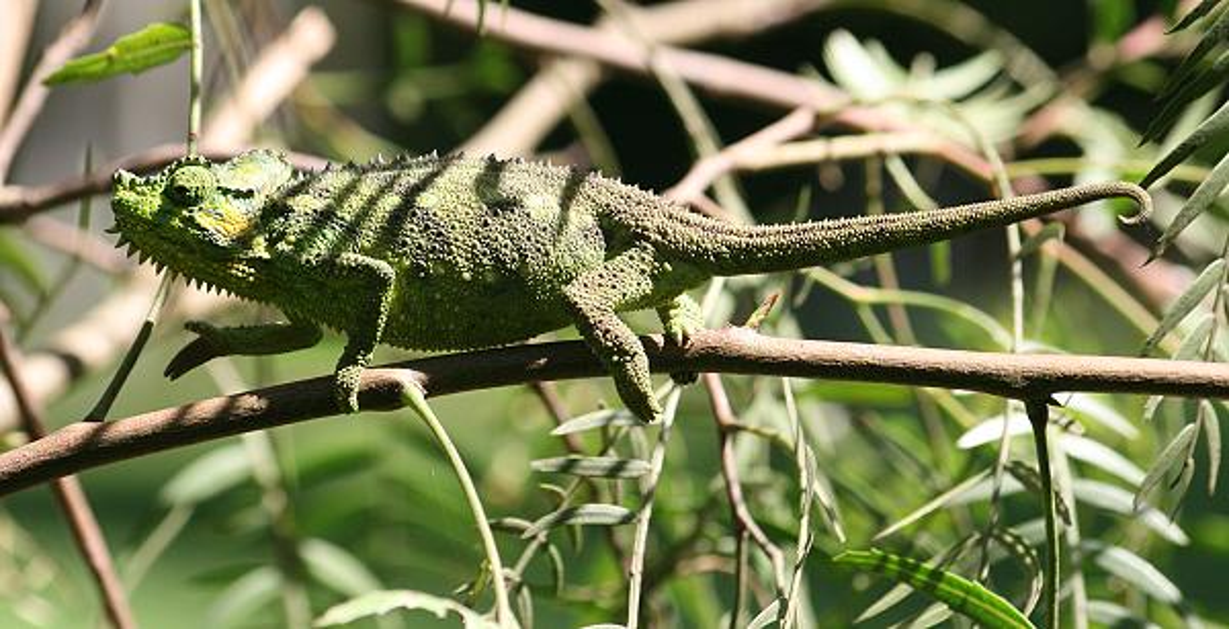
How wide is the green leaf at (128,54) from the gripper's point of view?
Answer: 0.7 cm
The chameleon at (480,257) — real length?
Options: 20.3 cm | 32.9 cm
Answer: 20.3 cm
What is the depth value of the thin twig at (734,480)?
Options: 74.4 cm | 44.8 cm | 27.0 cm
Answer: 44.8 cm
Tell me the distance between the camera and the green leaf at (128,54).
Options: 168.5 cm | 44.1 cm | 329.6 cm | 86.2 cm
Answer: 44.1 cm
